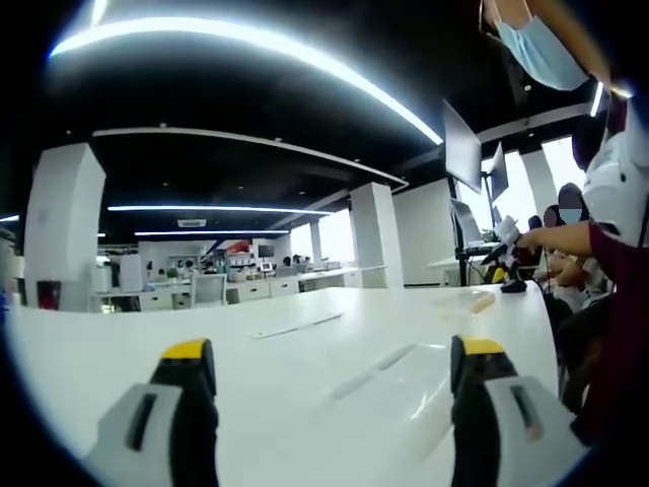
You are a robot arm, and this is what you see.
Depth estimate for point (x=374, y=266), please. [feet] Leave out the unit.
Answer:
15.5
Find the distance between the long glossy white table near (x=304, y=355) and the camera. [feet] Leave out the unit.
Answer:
1.2
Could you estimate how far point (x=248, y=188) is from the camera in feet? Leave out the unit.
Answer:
14.7
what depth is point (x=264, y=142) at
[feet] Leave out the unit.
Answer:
8.8
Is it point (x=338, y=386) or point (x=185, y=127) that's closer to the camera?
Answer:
point (x=338, y=386)
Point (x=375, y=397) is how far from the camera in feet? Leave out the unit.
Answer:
0.7
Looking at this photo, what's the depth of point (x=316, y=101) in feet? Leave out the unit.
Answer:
7.8
